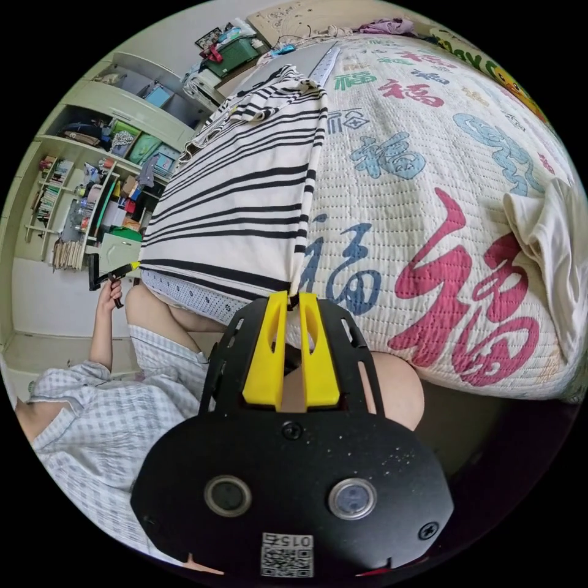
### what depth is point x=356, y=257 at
19.5 cm

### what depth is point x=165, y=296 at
47.4 cm

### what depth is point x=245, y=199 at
27.3 cm

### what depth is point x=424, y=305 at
15.3 cm

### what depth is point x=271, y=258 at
23.8 cm

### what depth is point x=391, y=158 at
16.8 cm

